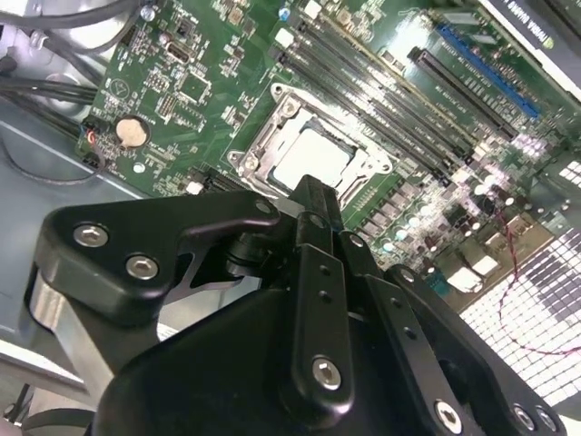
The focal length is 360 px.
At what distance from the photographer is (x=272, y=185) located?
26.5 cm

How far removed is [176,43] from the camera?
0.22 m

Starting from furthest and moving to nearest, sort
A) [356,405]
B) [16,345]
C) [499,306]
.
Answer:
[499,306], [16,345], [356,405]

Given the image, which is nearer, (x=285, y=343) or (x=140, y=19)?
(x=285, y=343)

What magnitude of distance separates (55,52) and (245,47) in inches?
5.13

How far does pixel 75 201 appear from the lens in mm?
231

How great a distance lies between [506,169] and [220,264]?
247mm

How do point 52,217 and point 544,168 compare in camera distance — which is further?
point 544,168

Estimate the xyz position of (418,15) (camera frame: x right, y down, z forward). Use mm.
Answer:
(78, -121, 215)

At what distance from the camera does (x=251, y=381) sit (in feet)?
0.21

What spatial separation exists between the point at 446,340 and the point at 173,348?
0.07 m

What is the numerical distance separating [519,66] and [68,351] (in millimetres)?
214

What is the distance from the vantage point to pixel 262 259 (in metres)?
0.11

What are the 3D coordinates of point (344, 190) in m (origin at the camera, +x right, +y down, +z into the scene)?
(0.041, -0.019, 0.269)

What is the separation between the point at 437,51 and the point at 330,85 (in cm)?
7.0

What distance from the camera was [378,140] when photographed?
254 millimetres

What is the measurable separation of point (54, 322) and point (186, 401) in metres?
0.04

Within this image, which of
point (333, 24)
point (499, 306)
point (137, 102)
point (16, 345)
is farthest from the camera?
point (499, 306)

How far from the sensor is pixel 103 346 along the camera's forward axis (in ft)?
0.21

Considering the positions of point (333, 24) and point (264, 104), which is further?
point (264, 104)

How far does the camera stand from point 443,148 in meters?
0.26

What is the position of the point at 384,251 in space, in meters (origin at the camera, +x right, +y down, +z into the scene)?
(0.080, 0.030, 0.303)

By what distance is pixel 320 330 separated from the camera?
0.07 m
